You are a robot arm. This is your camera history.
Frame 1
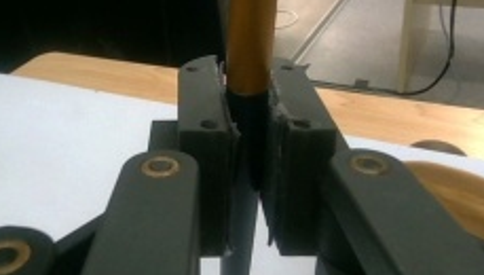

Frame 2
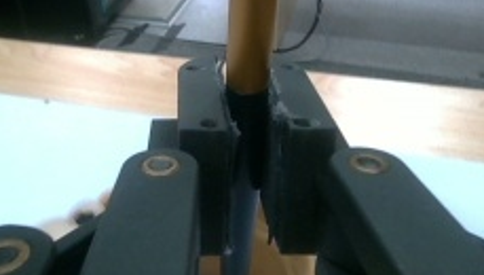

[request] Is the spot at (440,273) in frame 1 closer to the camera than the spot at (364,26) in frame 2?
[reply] yep
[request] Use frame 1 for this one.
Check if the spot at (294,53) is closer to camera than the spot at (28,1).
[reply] nope
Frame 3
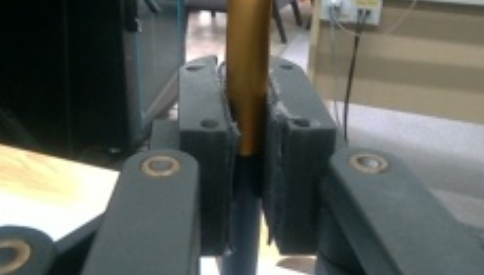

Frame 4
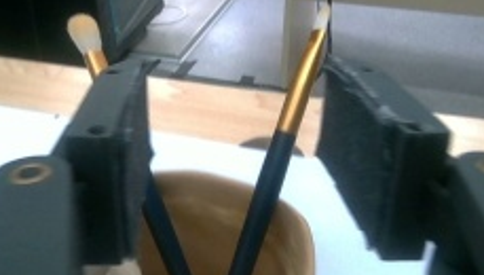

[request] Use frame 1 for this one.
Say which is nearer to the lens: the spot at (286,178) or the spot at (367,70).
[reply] the spot at (286,178)
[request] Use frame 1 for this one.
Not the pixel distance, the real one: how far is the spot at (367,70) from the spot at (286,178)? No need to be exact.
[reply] 1.8 m
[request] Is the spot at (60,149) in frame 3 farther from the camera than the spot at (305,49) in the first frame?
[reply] nope
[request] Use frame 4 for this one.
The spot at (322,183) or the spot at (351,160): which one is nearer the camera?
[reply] the spot at (351,160)
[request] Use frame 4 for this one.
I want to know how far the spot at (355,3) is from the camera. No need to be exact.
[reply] 1.4 m
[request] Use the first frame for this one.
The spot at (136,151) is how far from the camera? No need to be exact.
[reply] 0.4 m
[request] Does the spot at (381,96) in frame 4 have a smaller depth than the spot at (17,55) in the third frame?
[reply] yep
